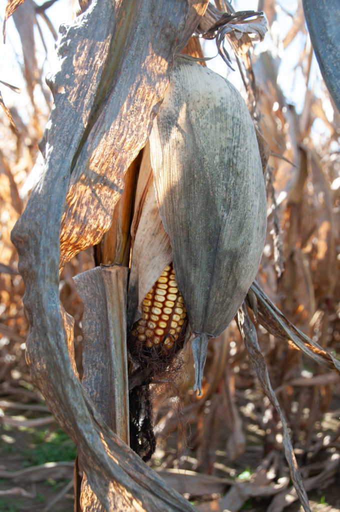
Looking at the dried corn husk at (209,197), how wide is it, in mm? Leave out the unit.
66
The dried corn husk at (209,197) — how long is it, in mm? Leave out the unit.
198
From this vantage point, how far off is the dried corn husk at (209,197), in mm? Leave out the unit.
373
